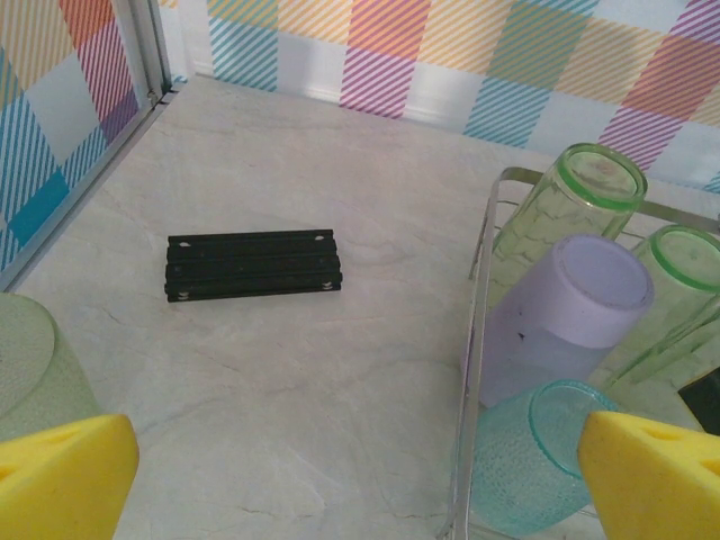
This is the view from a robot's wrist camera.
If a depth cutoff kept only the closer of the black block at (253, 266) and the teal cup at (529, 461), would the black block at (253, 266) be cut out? yes
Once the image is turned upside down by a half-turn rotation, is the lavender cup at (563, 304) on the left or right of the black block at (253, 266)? left
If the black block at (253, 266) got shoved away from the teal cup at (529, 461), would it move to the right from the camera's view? no
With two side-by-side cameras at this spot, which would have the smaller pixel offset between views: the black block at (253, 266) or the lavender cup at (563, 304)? the black block
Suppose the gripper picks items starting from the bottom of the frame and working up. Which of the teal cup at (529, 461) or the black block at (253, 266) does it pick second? the black block
